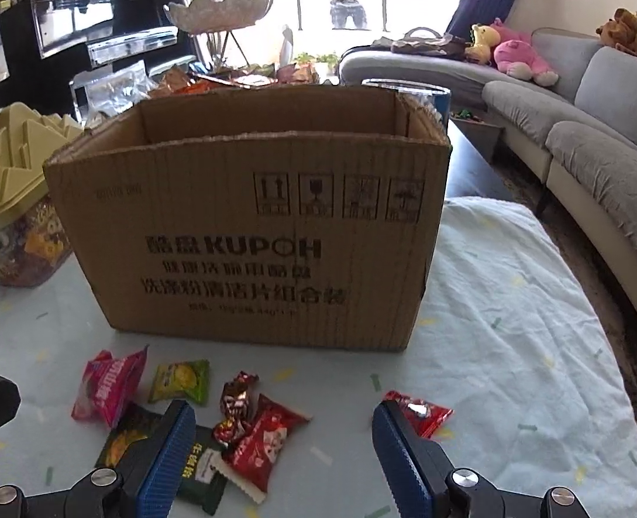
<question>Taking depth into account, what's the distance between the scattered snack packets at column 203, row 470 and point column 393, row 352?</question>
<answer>around 5.9 inches</answer>
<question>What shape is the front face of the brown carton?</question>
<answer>Roughly rectangular</answer>
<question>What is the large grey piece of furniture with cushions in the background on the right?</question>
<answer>It is a grey sofa.</answer>
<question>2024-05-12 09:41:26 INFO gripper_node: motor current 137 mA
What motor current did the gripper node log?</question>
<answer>The gripper node logged a motor current of 137 mA.</answer>
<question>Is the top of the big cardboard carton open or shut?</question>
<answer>Open</answer>
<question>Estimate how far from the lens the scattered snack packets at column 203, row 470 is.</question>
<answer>around 6.4 inches</answer>
